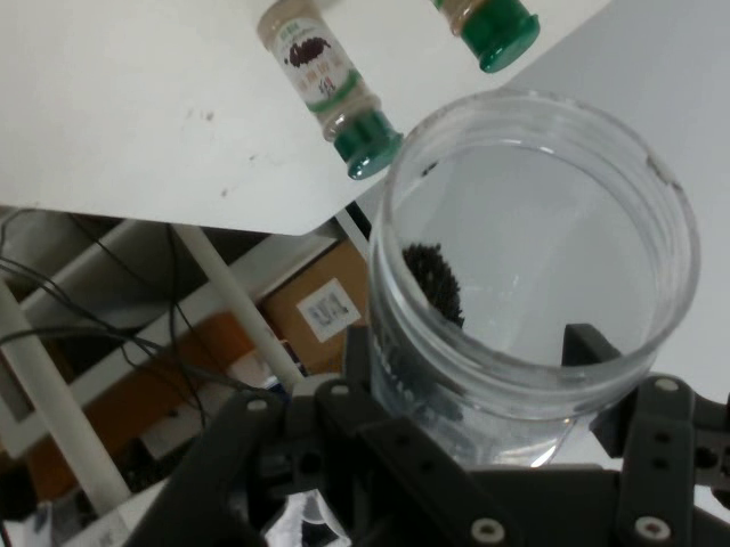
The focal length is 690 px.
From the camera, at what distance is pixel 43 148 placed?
0.369m

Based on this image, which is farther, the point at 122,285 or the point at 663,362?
the point at 122,285

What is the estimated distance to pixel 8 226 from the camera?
138.2cm

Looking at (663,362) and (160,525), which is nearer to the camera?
(160,525)

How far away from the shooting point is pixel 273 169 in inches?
23.15

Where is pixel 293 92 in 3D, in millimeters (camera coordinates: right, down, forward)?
(-51, -127, 486)

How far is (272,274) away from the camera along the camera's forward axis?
1274 millimetres

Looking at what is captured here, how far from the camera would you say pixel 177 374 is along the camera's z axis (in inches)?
49.84

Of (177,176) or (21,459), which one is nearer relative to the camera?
(177,176)

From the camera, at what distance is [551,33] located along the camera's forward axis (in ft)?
2.443

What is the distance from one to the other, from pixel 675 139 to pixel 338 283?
656mm

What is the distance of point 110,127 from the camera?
0.387m

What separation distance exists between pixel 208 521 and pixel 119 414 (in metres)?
1.302

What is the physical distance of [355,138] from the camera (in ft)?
1.218

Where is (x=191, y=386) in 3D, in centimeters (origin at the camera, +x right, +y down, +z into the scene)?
(-31.5, 20.7, 124.9)

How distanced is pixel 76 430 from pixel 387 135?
0.566m

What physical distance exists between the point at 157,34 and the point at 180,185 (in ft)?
0.581
